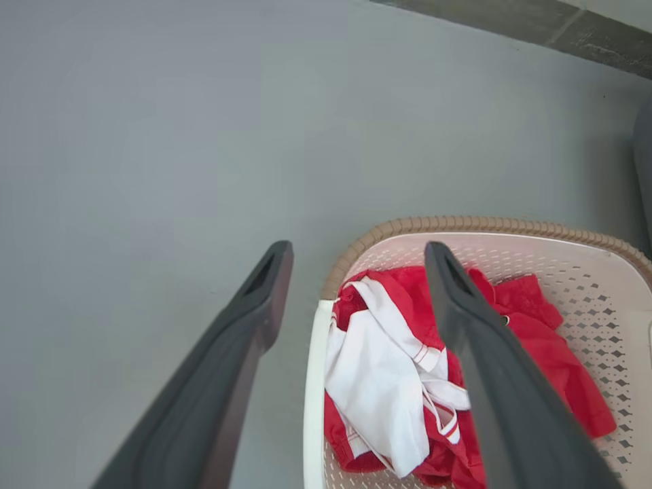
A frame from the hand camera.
If you stretched a string from the surface at <109, 312> straight to the surface at <36, 331>, how long would it be? 0.061m.
does the camera sit more than 0.64m from the surface at <209, 225>
(yes/no) No.
Can you measure the surface at <86, 212> to the surface at <117, 389>? 0.166m.
Not the pixel distance, the real one: how far is the surface at <46, 456> from the surface at <265, 168>? 0.322m.
For the surface at <265, 168> and the surface at <109, 312>, which is farther from the camera? The surface at <265, 168>.
